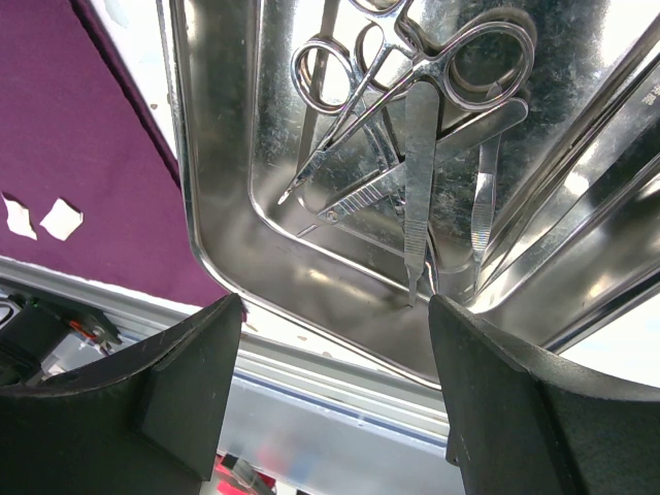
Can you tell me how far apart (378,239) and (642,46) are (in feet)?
0.408

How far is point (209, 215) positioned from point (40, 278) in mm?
413

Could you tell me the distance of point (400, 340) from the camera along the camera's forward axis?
0.217m

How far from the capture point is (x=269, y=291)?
0.215m

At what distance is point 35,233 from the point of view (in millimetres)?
376

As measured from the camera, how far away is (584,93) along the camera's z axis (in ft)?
0.401

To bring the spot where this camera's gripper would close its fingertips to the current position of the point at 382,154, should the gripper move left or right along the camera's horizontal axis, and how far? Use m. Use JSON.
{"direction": "right", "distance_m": 0.019}

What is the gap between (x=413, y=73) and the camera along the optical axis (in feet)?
0.438

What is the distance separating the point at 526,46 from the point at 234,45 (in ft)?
0.330

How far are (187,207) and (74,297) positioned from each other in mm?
390

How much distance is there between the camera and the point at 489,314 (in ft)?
0.685

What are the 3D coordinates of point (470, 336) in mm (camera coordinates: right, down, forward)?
(34, 21, 102)

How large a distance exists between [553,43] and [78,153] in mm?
264

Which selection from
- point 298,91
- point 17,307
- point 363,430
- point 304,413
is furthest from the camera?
point 17,307

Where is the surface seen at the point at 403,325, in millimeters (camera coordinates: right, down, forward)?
(36, 39, 225)

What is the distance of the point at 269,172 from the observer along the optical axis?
0.201 meters

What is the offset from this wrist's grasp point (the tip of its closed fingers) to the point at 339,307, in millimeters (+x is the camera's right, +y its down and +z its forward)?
(2, 12, 74)

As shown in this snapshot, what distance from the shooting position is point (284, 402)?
456mm

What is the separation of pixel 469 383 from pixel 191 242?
0.142 metres

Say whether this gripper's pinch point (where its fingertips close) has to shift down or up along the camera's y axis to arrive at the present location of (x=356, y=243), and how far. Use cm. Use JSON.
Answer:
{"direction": "up", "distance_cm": 2.3}

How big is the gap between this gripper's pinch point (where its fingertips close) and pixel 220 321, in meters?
0.044

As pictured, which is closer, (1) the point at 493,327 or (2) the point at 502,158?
(1) the point at 493,327

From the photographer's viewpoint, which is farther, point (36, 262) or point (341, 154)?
point (36, 262)

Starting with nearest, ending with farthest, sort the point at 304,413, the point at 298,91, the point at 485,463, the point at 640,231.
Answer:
the point at 485,463
the point at 640,231
the point at 298,91
the point at 304,413

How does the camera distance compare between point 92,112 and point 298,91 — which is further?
point 92,112

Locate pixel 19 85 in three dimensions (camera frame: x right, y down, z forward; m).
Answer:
(-0.181, -0.096, 0.227)

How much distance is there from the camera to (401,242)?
20.0 centimetres
